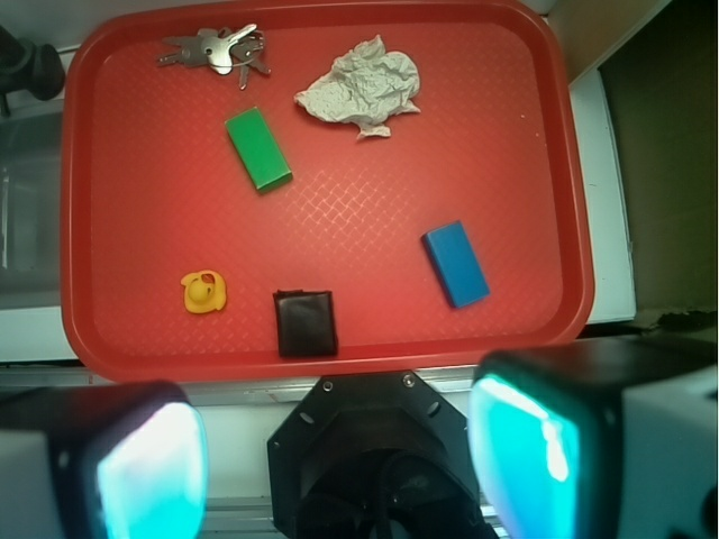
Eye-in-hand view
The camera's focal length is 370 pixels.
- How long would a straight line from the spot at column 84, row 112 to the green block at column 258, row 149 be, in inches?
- Close to 6.2 inches.
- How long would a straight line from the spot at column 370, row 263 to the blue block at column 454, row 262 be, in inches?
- Close to 2.6 inches.
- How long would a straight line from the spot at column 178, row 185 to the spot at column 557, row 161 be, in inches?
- Close to 12.5 inches.
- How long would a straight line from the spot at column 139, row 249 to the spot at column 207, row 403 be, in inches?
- Close to 5.3 inches.
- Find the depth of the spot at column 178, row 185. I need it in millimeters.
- Roughly 300 millimeters.
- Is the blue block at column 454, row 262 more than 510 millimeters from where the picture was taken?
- Nope.
